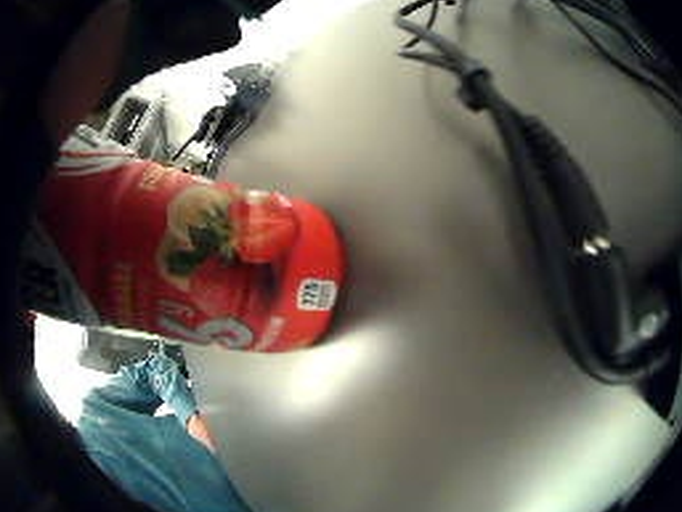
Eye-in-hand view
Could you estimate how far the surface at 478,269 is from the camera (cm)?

about 4.8cm

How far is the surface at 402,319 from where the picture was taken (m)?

about 0.058m

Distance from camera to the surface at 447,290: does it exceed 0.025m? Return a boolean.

true

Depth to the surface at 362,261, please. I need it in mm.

about 68mm

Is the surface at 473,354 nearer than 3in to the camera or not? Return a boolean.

true

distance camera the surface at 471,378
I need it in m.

about 0.044m

